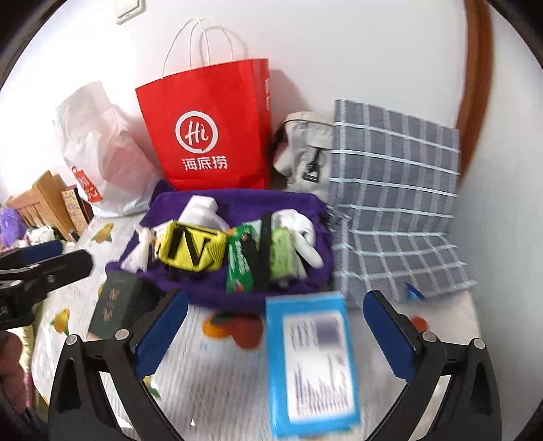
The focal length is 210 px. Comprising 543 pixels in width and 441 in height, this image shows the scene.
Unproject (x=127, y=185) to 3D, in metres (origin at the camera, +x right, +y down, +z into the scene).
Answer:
(-0.313, -0.095, 0.351)

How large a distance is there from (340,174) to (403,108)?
285 mm

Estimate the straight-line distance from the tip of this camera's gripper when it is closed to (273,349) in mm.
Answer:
100

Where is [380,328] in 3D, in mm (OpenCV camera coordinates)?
(51, 48, 85)

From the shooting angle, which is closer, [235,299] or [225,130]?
[235,299]

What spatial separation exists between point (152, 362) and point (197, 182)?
1.286 ft

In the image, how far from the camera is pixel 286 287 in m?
0.27

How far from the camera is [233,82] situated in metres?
0.26

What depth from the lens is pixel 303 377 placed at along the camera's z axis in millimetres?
165

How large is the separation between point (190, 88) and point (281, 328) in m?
0.37

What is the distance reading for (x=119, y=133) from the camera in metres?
0.32

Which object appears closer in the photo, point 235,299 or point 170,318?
point 170,318

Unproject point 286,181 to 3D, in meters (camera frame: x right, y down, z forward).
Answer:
(0.023, -0.110, 0.456)

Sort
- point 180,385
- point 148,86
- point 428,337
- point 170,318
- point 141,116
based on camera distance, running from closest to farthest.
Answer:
point 428,337, point 170,318, point 180,385, point 148,86, point 141,116

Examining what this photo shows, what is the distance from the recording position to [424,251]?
0.981 ft

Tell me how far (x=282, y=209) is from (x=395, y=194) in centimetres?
20.1

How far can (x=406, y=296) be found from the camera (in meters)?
0.24

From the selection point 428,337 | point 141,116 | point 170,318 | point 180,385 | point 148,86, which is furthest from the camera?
point 141,116

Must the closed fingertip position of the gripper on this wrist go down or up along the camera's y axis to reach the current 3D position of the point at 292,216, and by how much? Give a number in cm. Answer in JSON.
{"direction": "up", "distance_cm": 5.9}

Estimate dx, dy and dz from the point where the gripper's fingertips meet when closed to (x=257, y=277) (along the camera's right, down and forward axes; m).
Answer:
(-0.026, 0.025, 0.143)

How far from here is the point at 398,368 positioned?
63 millimetres

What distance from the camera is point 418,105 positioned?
1.096ft

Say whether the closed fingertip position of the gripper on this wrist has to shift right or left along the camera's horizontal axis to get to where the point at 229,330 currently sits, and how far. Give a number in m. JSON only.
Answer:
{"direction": "left", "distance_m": 0.063}

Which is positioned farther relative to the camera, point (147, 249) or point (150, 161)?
point (150, 161)

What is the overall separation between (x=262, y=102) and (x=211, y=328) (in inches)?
14.61

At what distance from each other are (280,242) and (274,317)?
0.365ft

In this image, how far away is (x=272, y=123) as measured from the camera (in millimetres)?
409
